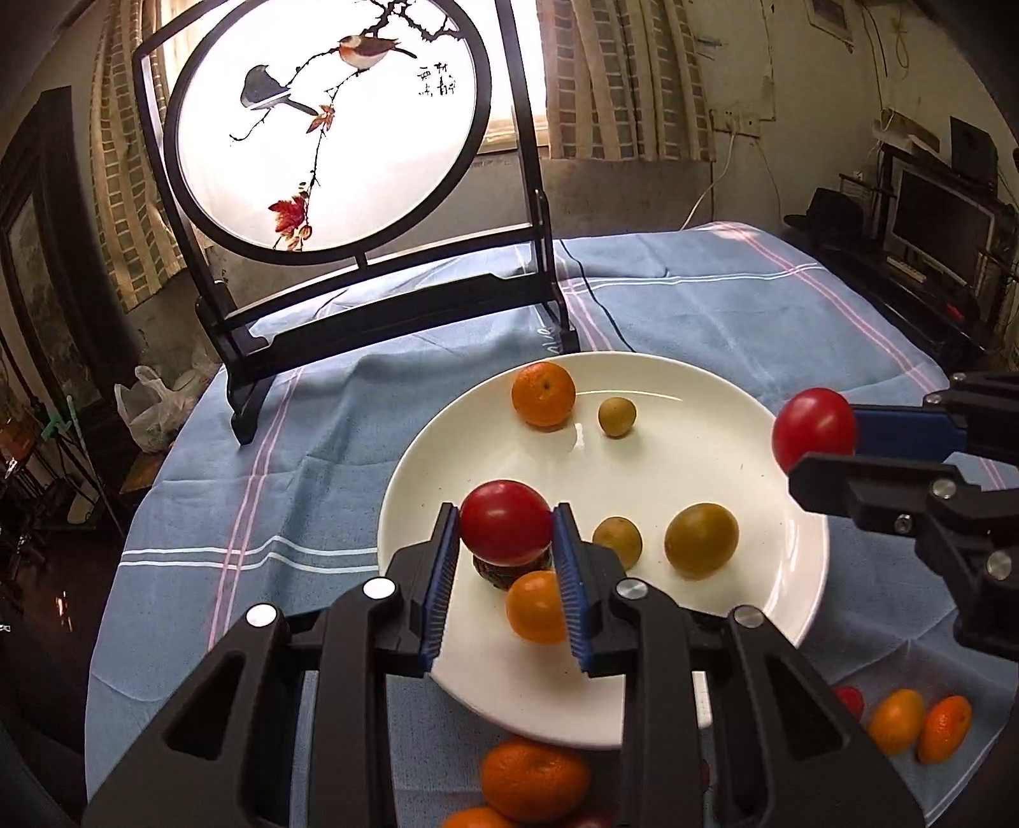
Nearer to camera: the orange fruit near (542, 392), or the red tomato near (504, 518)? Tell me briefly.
Going with the red tomato.
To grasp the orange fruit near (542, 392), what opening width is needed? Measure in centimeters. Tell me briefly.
4.3 centimetres or so.
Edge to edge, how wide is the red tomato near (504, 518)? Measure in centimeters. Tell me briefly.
Roughly 2.7 centimetres.
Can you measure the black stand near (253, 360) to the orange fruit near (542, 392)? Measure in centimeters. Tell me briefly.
32.3 centimetres or so.
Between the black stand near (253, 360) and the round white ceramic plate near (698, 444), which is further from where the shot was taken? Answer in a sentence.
It would be the black stand.
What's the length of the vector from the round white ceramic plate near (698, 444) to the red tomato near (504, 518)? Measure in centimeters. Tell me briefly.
Somewhere around 19.0 centimetres.
